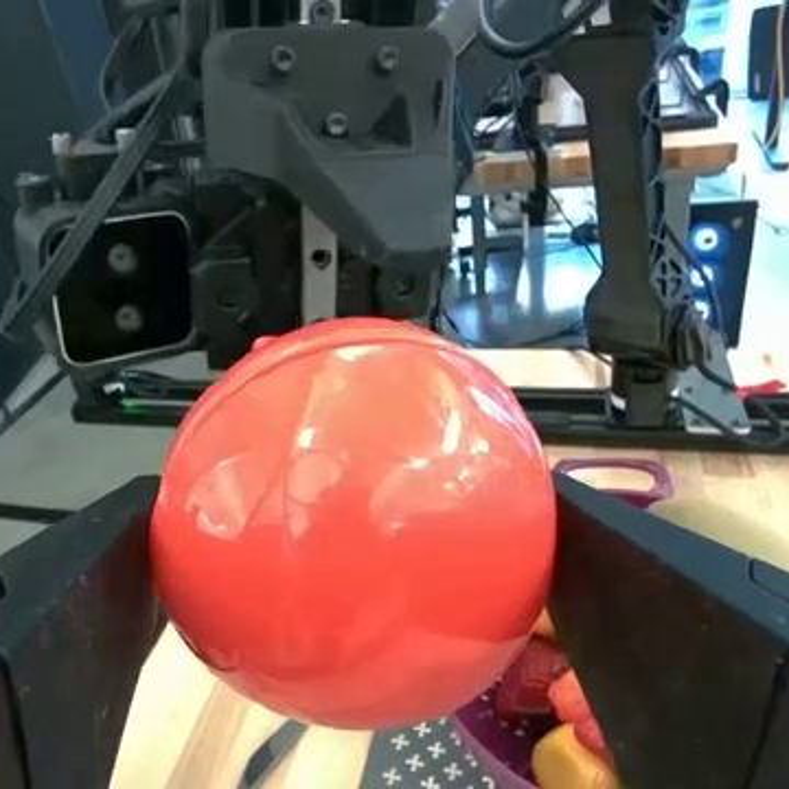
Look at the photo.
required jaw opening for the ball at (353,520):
2.0 inches
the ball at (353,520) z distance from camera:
3.2 inches
